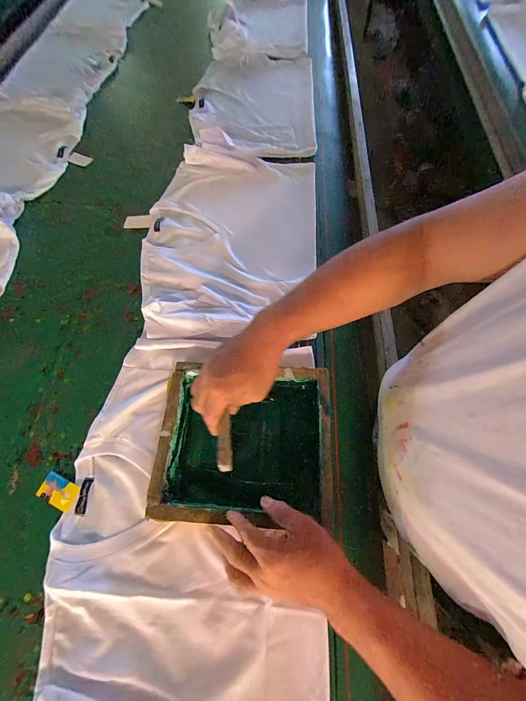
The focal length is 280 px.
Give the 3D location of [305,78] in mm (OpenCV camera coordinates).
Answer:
(135, -872, 912)

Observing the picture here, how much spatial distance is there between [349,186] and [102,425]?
2.544 ft

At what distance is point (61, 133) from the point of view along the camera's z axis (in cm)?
82.3

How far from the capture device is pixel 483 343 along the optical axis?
266mm

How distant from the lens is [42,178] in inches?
29.87

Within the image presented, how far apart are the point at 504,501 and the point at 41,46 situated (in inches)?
68.15

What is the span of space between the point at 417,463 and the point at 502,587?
10.9cm

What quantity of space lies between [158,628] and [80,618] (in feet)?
0.352

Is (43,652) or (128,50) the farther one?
(128,50)

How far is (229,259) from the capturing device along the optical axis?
63.1 centimetres

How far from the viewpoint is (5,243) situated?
675mm

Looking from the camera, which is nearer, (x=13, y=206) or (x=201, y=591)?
(x=201, y=591)

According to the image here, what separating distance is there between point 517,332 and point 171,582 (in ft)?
1.647

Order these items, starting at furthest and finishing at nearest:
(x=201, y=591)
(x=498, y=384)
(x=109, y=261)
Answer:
1. (x=109, y=261)
2. (x=201, y=591)
3. (x=498, y=384)

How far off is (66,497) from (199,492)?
21.2 cm

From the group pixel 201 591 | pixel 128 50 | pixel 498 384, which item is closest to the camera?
pixel 498 384

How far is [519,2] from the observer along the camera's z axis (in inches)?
40.64

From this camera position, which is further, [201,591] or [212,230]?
[212,230]

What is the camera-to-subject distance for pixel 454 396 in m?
0.280

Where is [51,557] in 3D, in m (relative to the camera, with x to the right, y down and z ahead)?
(-0.302, 0.295, 0.406)

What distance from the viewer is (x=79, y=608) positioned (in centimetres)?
38.4

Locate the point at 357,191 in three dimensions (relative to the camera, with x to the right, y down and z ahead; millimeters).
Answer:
(241, -407, 728)

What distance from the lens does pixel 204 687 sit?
345mm
